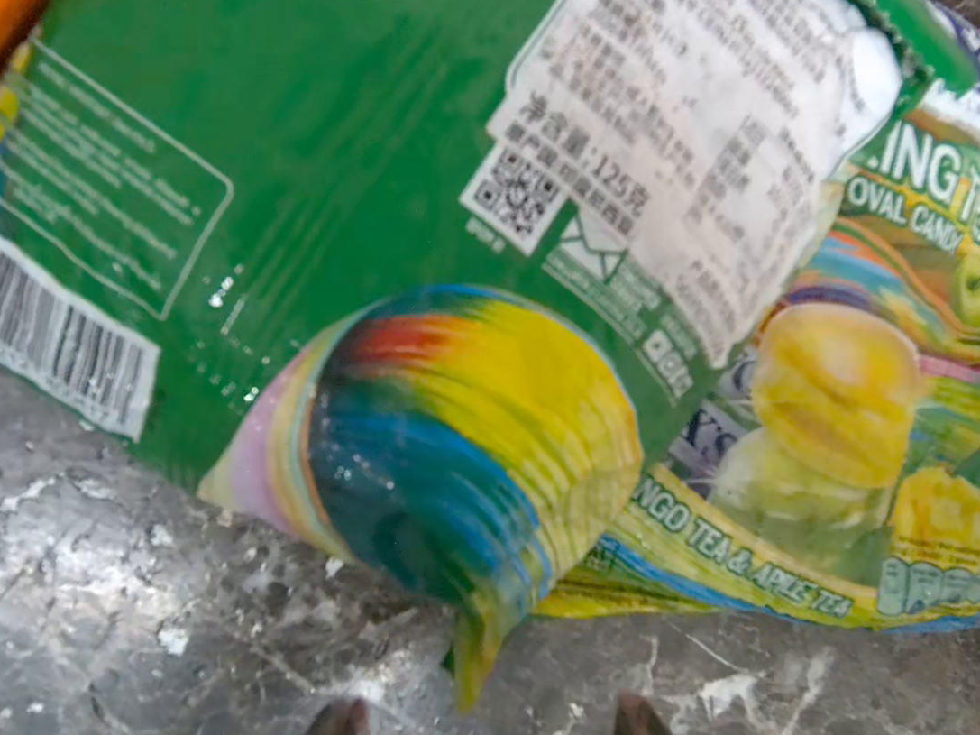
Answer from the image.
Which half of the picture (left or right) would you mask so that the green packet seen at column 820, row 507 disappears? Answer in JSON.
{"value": "right"}

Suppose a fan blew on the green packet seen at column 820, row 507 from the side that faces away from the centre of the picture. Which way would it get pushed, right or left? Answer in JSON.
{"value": "left"}

